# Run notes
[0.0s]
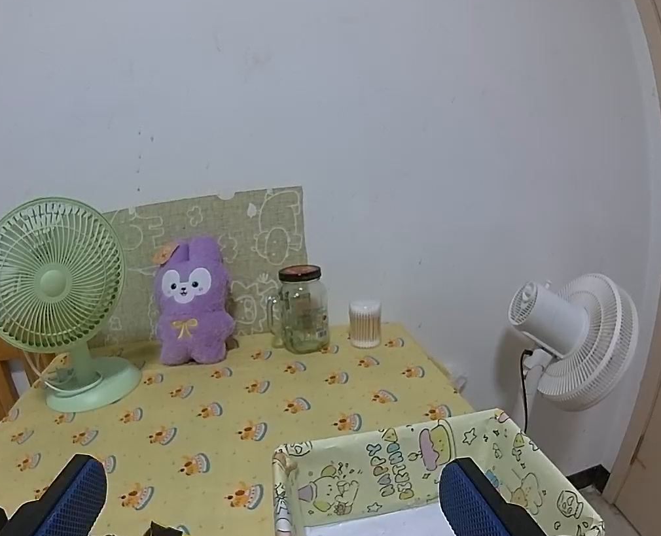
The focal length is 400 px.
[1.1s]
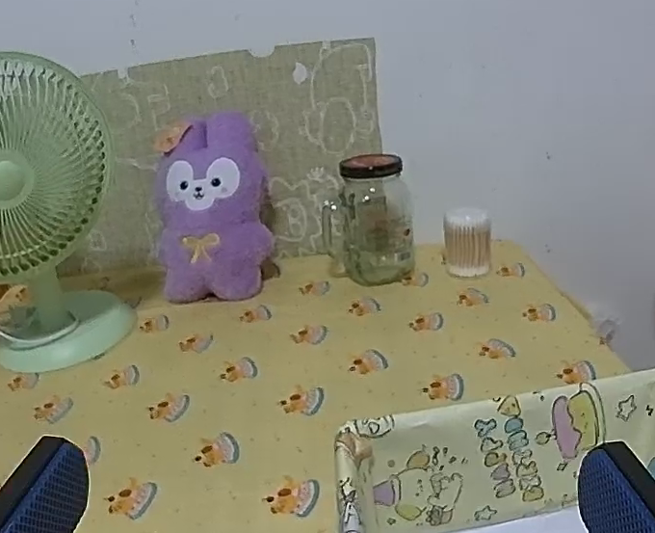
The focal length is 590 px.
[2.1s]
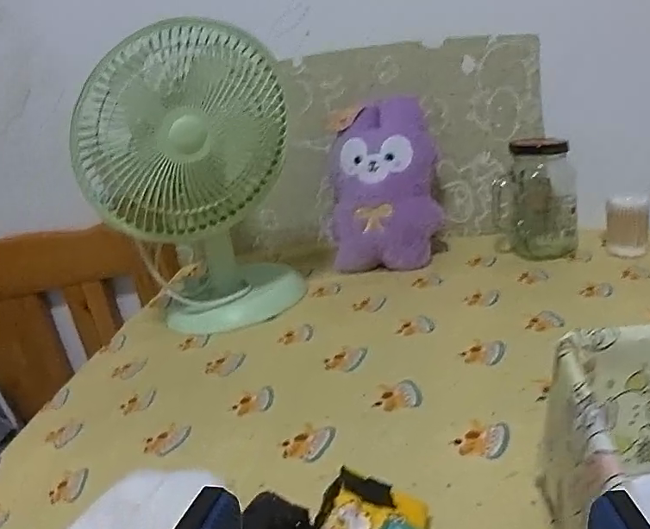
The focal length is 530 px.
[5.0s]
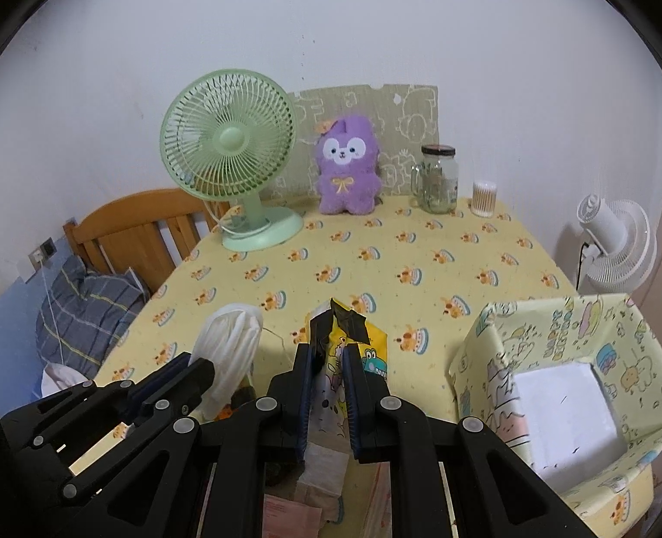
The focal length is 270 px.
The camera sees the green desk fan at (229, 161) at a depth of 346mm.
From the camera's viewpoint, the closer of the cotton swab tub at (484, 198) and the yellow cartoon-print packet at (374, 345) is the yellow cartoon-print packet.
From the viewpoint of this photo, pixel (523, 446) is 79mm away.
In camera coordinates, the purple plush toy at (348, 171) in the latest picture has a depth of 511mm.
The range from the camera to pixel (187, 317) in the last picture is 337mm.
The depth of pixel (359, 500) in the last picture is 140mm.
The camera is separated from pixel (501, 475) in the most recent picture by 44mm.
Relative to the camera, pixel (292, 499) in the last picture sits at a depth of 135mm.
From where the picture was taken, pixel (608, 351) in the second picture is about 496mm away.
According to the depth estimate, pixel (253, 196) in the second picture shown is 679mm from the camera.
